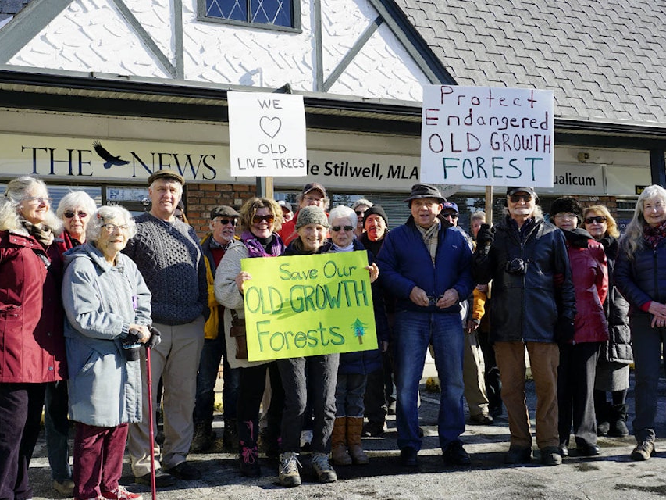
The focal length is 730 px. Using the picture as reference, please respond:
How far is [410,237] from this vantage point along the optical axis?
5.31 m

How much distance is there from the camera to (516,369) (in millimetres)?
5261

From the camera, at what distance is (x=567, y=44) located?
11.5 metres

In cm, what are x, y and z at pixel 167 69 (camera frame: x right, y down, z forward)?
(-178, -193, 790)

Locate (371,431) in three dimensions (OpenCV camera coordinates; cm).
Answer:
(32, 149, 605)

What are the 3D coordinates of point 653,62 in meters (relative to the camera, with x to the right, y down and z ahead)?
(5.24, -3.06, 12.04)

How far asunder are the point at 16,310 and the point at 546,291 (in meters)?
3.43

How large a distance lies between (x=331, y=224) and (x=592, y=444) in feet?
8.06

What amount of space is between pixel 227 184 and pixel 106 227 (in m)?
4.72

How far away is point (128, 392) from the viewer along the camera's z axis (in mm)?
4133

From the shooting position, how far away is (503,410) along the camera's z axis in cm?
714

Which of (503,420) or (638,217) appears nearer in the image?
(638,217)

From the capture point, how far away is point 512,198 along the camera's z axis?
5320 mm

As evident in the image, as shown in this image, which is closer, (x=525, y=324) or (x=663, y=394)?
(x=525, y=324)

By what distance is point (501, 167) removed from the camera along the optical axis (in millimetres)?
6050

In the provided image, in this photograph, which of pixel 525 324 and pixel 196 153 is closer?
pixel 525 324

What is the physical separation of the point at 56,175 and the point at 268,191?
9.56 feet

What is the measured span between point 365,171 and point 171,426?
5470mm

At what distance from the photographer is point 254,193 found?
8993mm

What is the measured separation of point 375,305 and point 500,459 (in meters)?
1.42

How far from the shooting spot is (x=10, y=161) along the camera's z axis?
7.74 meters

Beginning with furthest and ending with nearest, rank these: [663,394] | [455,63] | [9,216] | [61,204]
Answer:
[455,63]
[663,394]
[61,204]
[9,216]

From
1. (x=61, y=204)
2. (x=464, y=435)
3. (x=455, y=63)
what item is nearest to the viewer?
(x=61, y=204)
